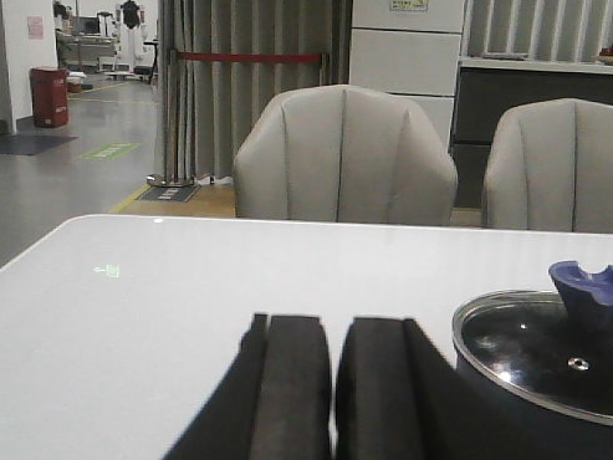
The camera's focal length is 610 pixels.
Quick one: the point at (x=582, y=359) or the point at (x=435, y=185), which is farther out from the camera? Format: JSON
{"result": "point at (x=435, y=185)"}
From the viewpoint of this shot, is the point at (x=164, y=259) under 200 cm away? Format: JSON
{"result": true}
Depth of the point at (x=253, y=202) from the viewer (centimeters)? Format: JSON
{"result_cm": 131.1}
Which is the more distant of the point at (x=35, y=303) and the point at (x=515, y=157)? Format: JSON
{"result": "point at (x=515, y=157)"}
